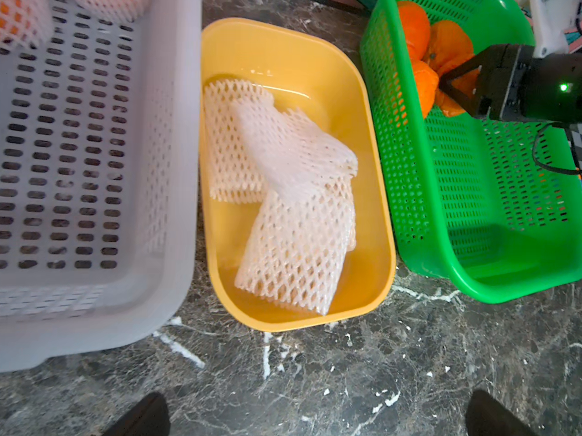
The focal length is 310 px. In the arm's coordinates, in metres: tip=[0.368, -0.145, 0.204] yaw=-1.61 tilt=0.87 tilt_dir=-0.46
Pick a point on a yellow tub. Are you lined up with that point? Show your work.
Yellow tub: at (296, 43)
Going straight down, the gripper lands at: (216, 362)
Error right in the image: about 0.039 m
Error up in the image: about 0.268 m
Image right, in the arm's axes = (cos(yaw), sin(yaw)) = (cos(-1.61), sin(-1.61)) = (-0.039, -0.999)
Image up, in the arm's axes = (-sin(yaw), cos(yaw)) = (0.999, -0.039)
Move = error right * image right + error up * image up = 0.039 * (-0.039, -0.999) + 0.268 * (0.999, -0.039) = (0.266, -0.049) m
New position = tip + move = (0.368, -0.145) + (0.266, -0.049) = (0.634, -0.194) m
Distance to move = sqrt(0.266^2 + (-0.049)^2) = 0.270 m
Lined up (within 0.02 m)? 0.270 >= 0.02, so no
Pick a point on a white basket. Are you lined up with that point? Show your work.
White basket: at (27, 337)
Going straight down, the gripper lands at: (216, 362)
Error right in the image: about -0.098 m
Error up in the image: about 0.018 m
Image right, in the arm's axes = (cos(yaw), sin(yaw)) = (cos(-1.61), sin(-1.61)) = (-0.039, -0.999)
Image up, in the arm's axes = (-sin(yaw), cos(yaw)) = (0.999, -0.039)
Move = error right * image right + error up * image up = -0.098 * (-0.039, -0.999) + 0.018 * (0.999, -0.039) = (0.022, 0.097) m
New position = tip + move = (0.368, -0.145) + (0.022, 0.097) = (0.390, -0.048) m
Distance to move = sqrt(0.022^2 + 0.097^2) = 0.099 m
Lined up (within 0.02 m)? 0.099 >= 0.02, so no
